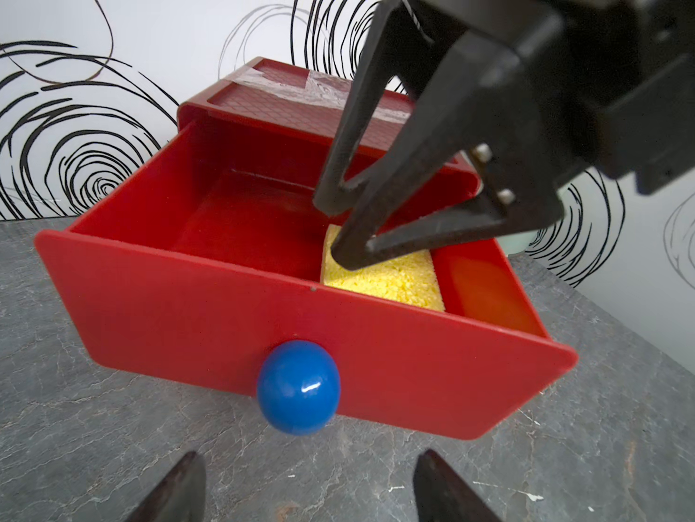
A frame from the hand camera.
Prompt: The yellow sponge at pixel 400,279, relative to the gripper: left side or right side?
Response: right

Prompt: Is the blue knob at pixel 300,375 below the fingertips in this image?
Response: no

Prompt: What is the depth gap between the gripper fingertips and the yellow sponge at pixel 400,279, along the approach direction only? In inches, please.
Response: 3.7 inches

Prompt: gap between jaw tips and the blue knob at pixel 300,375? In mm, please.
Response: 25 millimetres

